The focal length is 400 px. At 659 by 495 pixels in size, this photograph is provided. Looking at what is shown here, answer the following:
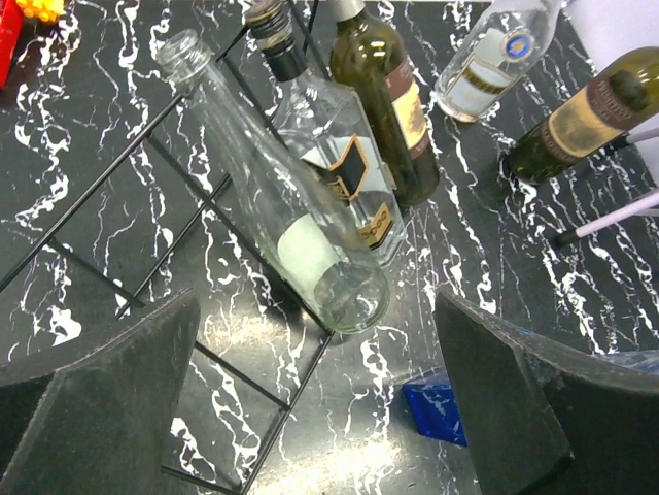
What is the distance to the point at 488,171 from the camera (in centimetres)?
57.8

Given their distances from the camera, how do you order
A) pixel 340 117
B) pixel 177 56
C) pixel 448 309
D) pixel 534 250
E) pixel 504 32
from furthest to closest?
1. pixel 534 250
2. pixel 504 32
3. pixel 340 117
4. pixel 177 56
5. pixel 448 309

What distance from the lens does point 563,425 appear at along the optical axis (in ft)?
0.236

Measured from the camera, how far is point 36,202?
1.366 feet

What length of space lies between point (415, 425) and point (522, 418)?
1.278 ft

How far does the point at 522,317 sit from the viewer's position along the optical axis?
20.28 inches

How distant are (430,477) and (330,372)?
0.507ft

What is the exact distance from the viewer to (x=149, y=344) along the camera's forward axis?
0.349 ft

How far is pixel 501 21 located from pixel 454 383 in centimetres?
48.3

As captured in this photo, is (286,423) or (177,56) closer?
(177,56)

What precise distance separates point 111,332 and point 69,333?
35.2 centimetres

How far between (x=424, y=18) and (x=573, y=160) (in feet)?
1.090

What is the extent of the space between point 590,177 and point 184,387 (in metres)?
0.650

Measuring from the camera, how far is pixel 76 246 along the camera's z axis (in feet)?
1.352

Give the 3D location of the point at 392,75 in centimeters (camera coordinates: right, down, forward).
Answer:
(6.5, -16.1, 36.9)

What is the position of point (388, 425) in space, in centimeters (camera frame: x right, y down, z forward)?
(7.2, 18.8, 43.3)

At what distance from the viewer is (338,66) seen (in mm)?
370

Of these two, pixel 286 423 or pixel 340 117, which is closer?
pixel 340 117

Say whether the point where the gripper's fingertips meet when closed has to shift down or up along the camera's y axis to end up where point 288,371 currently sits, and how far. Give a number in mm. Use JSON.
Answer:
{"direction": "down", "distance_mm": 109}

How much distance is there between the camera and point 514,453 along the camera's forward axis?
0.296ft

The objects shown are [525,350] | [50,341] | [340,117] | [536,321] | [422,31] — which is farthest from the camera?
[422,31]

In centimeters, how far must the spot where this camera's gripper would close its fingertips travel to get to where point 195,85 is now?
17.2

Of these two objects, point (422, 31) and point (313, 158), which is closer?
point (313, 158)

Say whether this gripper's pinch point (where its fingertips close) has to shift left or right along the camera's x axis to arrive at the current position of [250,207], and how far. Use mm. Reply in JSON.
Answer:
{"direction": "left", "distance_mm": 51}

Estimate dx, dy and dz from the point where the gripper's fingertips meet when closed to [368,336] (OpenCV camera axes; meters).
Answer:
(0.054, 0.079, 0.308)

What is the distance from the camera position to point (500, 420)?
9.6cm

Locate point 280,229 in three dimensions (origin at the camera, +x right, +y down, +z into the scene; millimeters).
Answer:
(-33, -17, 320)
